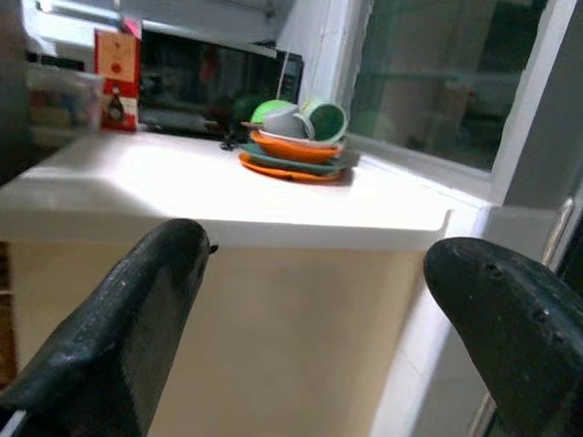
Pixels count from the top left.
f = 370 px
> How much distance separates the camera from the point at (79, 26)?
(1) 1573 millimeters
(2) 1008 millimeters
(2) 1008 millimeters
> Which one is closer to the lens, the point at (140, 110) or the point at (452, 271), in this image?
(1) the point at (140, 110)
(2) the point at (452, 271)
(2) the point at (452, 271)
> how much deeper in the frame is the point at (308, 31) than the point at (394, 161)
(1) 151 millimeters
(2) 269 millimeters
(2) 269 millimeters
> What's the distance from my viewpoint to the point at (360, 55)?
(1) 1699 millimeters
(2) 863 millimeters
(2) 863 millimeters
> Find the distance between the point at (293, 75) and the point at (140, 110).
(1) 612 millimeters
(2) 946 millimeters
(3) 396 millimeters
(3) 396 millimeters
